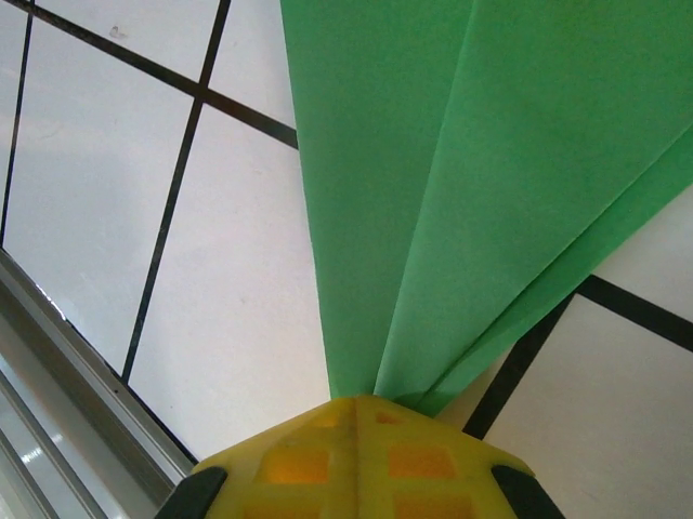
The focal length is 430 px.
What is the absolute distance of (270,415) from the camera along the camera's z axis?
0.364 ft

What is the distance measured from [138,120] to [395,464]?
0.120 m

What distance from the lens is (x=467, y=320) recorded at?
3.07 inches

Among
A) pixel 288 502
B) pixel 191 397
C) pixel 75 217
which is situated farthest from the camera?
pixel 75 217

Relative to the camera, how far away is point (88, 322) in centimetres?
15.4

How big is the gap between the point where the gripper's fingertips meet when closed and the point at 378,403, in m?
0.012

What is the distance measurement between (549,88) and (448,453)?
6.1cm

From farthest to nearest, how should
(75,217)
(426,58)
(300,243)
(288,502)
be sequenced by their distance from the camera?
1. (75,217)
2. (300,243)
3. (426,58)
4. (288,502)

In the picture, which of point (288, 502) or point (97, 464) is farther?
point (97, 464)

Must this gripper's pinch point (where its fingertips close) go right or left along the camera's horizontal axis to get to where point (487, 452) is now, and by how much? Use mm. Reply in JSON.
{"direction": "right", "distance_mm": 20}

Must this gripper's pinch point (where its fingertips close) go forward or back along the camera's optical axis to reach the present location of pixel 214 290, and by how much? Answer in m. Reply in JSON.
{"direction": "forward", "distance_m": 0.024}

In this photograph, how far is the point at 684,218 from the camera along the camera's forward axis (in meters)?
0.064

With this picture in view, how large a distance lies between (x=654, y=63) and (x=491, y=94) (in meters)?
0.023

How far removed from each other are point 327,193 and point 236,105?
37 mm

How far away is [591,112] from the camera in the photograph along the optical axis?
66mm

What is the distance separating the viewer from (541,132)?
6.9 cm

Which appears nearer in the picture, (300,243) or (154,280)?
(300,243)

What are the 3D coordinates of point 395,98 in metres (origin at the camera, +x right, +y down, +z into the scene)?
(0.010, -0.032, 0.084)

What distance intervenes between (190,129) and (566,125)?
9.4 centimetres

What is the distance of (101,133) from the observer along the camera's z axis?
13.9 centimetres

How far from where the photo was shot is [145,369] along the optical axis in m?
0.137

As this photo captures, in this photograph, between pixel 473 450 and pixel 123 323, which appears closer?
pixel 473 450

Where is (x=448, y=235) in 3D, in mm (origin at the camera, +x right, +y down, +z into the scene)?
(19, -5, 78)

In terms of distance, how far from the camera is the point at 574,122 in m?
0.067

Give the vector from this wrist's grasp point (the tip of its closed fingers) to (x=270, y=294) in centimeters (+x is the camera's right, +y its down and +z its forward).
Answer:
(-2.1, -2.7, 1.4)

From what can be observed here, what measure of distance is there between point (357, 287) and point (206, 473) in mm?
45

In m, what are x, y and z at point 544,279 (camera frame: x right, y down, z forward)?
(0.033, 0.003, 0.072)
